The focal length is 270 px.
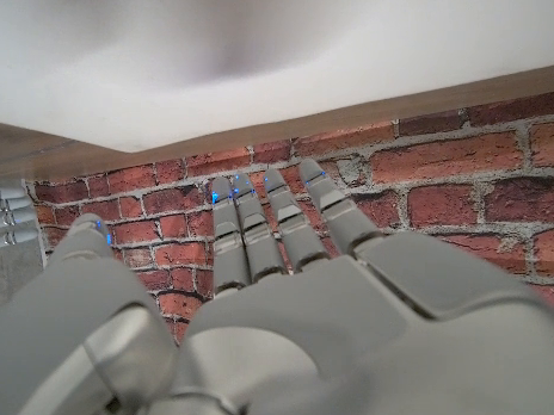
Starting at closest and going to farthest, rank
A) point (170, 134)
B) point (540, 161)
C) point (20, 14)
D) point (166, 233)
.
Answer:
point (20, 14)
point (170, 134)
point (540, 161)
point (166, 233)

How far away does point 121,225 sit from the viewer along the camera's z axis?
0.741 m

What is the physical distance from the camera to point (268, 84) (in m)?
0.255

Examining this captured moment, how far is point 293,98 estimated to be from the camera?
0.301 metres

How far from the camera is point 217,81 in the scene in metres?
0.234

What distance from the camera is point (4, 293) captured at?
0.638m

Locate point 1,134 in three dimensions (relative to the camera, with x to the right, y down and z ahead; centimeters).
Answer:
(-38.5, -9.6, 31.3)

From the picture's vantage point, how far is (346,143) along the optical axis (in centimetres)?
52.8

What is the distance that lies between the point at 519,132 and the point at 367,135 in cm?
19.7

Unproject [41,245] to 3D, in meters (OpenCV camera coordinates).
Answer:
(-0.764, 0.112, 0.739)

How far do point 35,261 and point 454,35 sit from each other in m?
1.059

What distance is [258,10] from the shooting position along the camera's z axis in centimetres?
15.6

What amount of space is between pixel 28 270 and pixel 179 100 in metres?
0.848

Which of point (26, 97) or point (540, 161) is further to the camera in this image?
point (540, 161)

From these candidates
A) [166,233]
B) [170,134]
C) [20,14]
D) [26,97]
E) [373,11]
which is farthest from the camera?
[166,233]

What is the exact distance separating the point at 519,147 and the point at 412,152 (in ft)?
0.416

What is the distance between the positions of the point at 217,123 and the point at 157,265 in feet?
1.749

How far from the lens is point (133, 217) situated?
726mm

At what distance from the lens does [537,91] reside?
43.5 centimetres

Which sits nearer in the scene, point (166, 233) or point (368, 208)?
point (368, 208)

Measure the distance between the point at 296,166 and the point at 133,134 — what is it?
320 mm

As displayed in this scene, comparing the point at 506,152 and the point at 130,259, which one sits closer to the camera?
the point at 506,152

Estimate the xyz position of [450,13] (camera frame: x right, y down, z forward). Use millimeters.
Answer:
(106, -112, 192)
